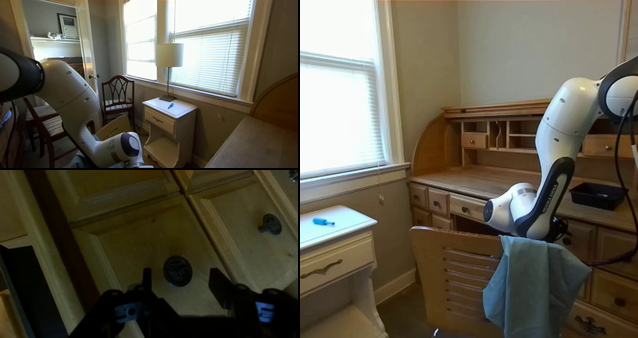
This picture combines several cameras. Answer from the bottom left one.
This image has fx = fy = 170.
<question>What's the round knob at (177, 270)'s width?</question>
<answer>About 2.9 cm</answer>
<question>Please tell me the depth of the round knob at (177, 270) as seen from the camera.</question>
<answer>About 16.4 cm</answer>
